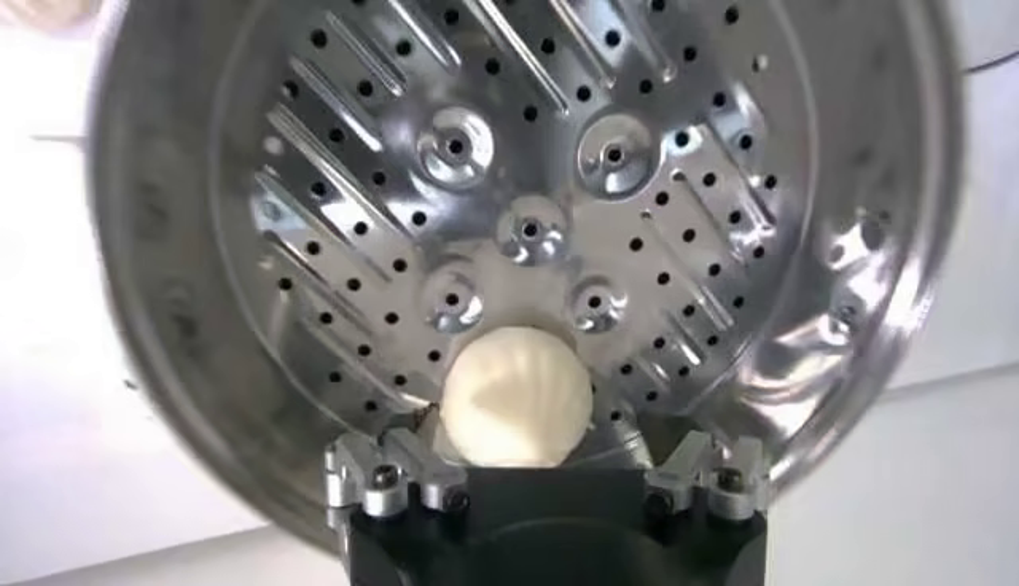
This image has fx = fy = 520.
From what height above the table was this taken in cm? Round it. 38 centimeters.
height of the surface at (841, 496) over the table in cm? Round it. 10 centimeters.
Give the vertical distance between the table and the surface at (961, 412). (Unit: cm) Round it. 5 centimeters.
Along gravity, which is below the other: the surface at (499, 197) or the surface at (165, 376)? The surface at (499, 197).
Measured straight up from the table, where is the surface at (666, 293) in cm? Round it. 15 centimeters.
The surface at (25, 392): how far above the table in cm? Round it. 0 centimeters.
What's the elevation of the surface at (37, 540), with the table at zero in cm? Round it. 0 centimeters.
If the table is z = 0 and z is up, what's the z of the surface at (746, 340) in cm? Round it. 15 centimeters.
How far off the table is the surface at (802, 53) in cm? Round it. 16 centimeters.
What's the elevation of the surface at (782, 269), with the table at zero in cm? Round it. 15 centimeters.
